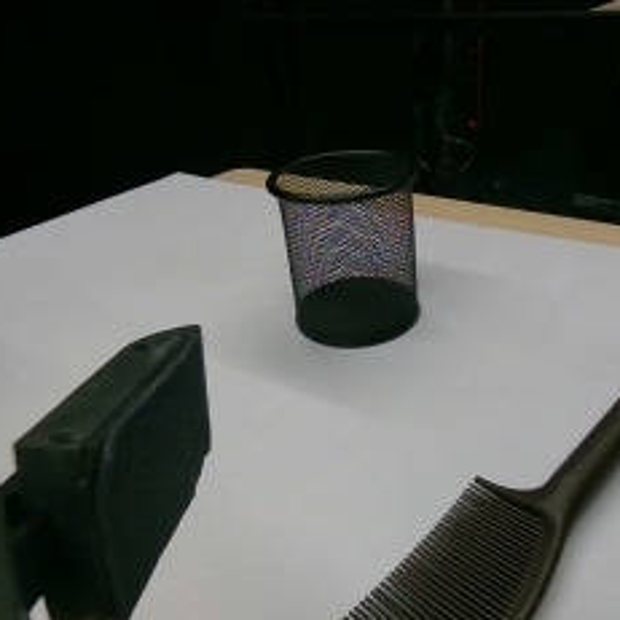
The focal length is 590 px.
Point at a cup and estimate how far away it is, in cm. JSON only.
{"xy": [347, 248], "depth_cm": 32.7}
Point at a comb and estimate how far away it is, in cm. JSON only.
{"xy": [508, 530], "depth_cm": 22.8}
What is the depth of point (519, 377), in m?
0.322
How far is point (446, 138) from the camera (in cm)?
198.8
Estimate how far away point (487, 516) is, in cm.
23.8
